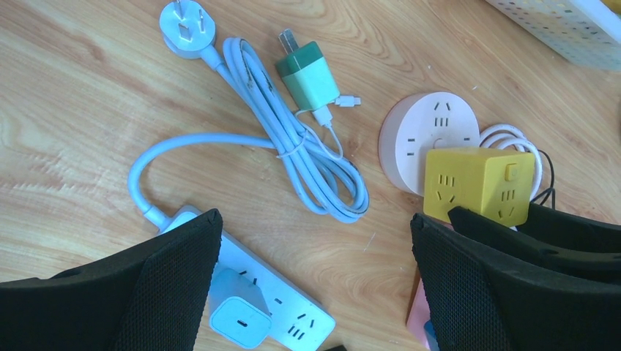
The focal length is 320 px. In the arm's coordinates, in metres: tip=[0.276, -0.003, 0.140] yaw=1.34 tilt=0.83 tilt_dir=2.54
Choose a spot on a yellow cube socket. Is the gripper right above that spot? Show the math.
Yellow cube socket: pixel (477, 177)
Where the gripper would land: (260, 182)
Gap right in the picture ≈ 0.140 m
Gap up in the picture ≈ 0.012 m
Picture right, in the arm's axes = (cos(yaw), sin(yaw)) = (cos(1.34), sin(1.34)) = (0.229, 0.973)
Picture up, in the arm's axes = (-sin(yaw), cos(yaw)) = (-0.973, 0.229)
Move = gap right * picture right + gap up * picture up = 0.140 * (0.229, 0.973) + 0.012 * (-0.973, 0.229) = (0.020, 0.139) m
New position = tip + move = (0.276, -0.003) + (0.020, 0.139) = (0.296, 0.136) m
Length of the move = sqrt(0.020^2 + 0.139^2) = 0.140 m
Lined up (within 0.02 m)? 0.140 >= 0.02, so no
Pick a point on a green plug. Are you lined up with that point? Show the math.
Green plug: pixel (302, 69)
Where the gripper would land: (260, 182)
Gap right in the picture ≈ 0.022 m
Gap up in the picture ≈ 0.087 m
Picture right, in the arm's axes = (cos(yaw), sin(yaw)) = (cos(1.34), sin(1.34)) = (0.229, 0.973)
Picture up, in the arm's axes = (-sin(yaw), cos(yaw)) = (-0.973, 0.229)
Move = gap right * picture right + gap up * picture up = 0.022 * (0.229, 0.973) + 0.087 * (-0.973, 0.229) = (-0.080, 0.041) m
New position = tip + move = (0.276, -0.003) + (-0.080, 0.041) = (0.196, 0.038) m
Length of the move = sqrt((-0.080)^2 + 0.041^2) = 0.090 m
Lined up (within 0.02 m)? 0.090 >= 0.02, so no
